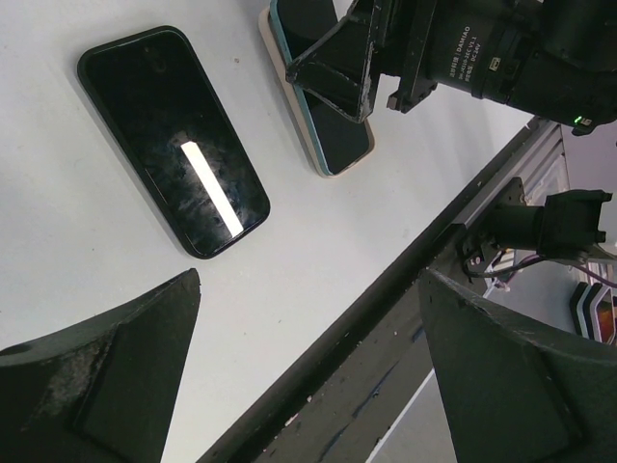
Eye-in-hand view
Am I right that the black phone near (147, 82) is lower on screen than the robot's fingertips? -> no
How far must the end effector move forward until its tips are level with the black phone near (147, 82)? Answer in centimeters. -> 15
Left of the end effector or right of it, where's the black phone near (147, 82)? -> left
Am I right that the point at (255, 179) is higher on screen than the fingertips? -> yes
